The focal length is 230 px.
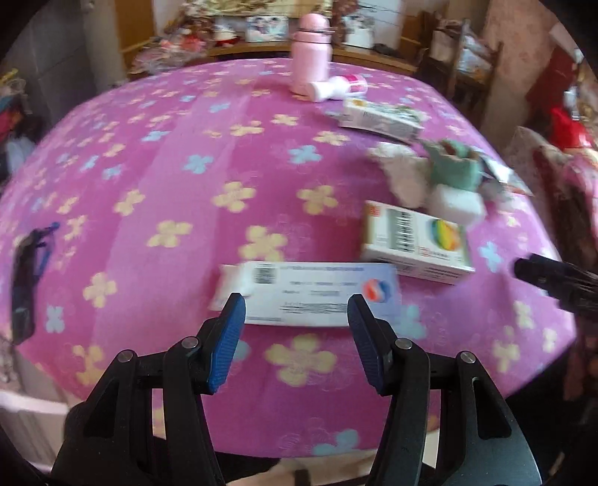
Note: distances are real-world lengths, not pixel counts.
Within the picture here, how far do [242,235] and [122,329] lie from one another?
0.13 m

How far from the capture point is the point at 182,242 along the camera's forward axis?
18.5 centimetres

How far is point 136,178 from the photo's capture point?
23.1 centimetres

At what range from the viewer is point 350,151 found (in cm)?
26.7

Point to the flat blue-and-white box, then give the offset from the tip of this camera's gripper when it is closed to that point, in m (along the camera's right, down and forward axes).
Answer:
[310, 294], offset (0.010, -0.003, 0.017)

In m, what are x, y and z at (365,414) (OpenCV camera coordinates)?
(0.047, 0.115, 0.120)

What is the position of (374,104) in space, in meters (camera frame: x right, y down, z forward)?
(0.115, -0.206, 0.280)

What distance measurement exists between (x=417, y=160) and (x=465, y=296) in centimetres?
15.1

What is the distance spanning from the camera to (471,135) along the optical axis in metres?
0.37

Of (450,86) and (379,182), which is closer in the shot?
(379,182)

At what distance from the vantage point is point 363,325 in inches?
3.52

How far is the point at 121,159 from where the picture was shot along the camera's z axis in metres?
0.26

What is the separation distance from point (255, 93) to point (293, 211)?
12.29 inches

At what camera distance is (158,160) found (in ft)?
0.82

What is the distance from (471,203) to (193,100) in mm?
482

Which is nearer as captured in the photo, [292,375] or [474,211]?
[292,375]

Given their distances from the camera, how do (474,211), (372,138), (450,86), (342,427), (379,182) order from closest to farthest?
(342,427)
(474,211)
(379,182)
(372,138)
(450,86)

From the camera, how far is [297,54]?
299 millimetres
